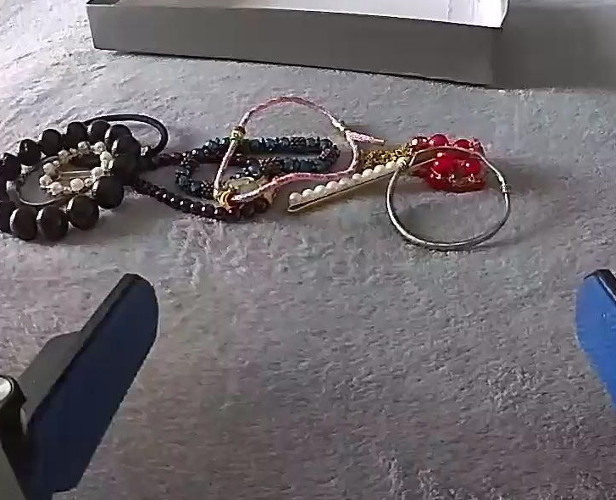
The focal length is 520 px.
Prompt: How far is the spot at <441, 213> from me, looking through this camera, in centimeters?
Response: About 20.8 cm.

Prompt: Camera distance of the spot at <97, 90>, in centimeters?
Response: Around 30.8 cm.

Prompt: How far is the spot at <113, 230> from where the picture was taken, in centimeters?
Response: Depth: 21.0 cm.

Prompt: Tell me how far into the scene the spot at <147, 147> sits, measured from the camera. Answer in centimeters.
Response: Depth: 25.0 cm.

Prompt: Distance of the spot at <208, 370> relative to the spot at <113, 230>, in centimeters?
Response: About 8.4 cm.

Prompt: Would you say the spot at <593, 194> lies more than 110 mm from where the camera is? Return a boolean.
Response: True

